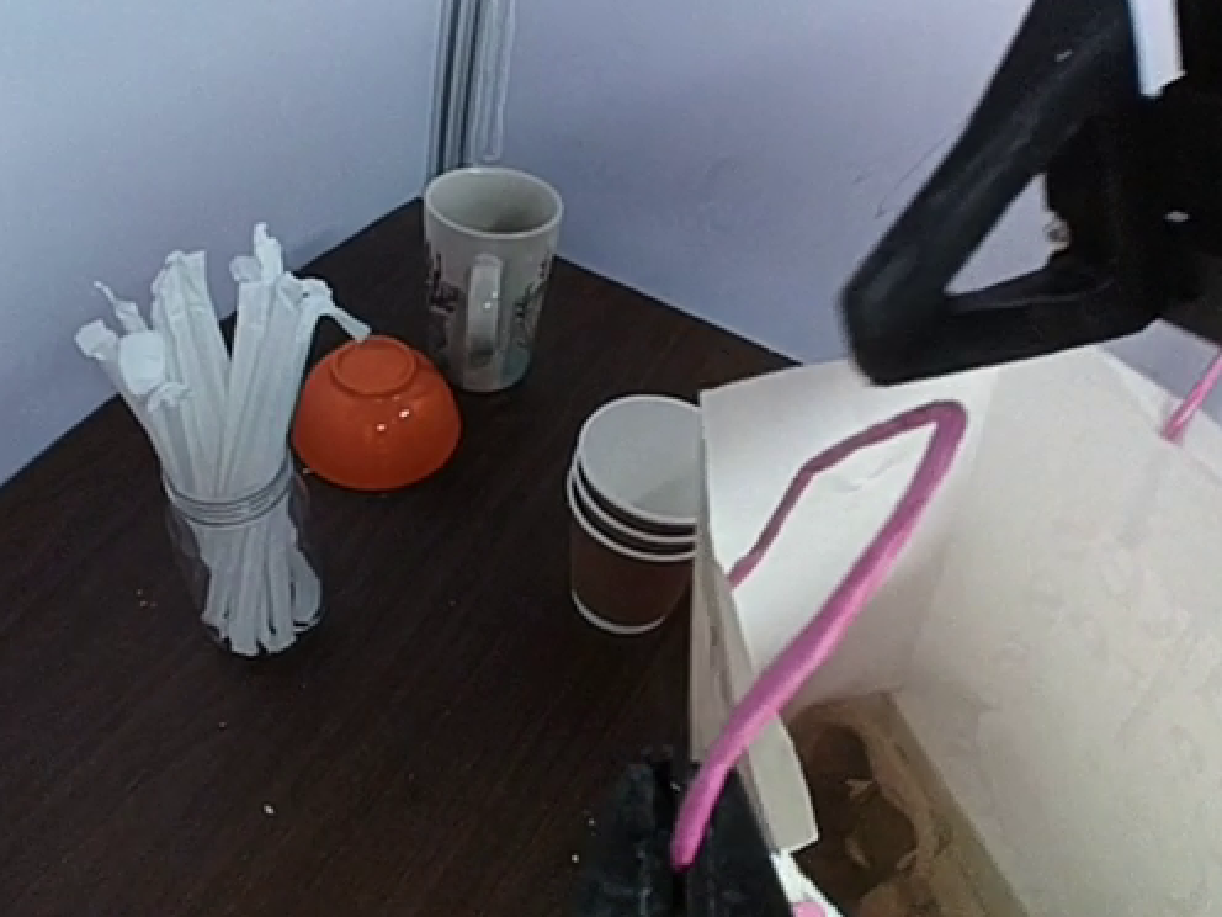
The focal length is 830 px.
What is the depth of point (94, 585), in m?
0.390
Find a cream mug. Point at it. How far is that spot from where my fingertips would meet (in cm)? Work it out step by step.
Where the fingertips would meet: at (682, 798), depth ≈ 9.3 cm
Cream mug: at (498, 306), depth ≈ 52.7 cm
Forward = object depth - fingertip depth = 52.7 - 9.3 = 43.4 cm
Right of the fingertips ≈ -11.5 cm
Down from the fingertips ≈ -9.6 cm
Straight-line distance = √(forward² + right² + down²) = √(43.4² + (-11.5)² + (-9.6)²) = 45.9 cm
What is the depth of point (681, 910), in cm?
6.8
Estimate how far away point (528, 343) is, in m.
0.588
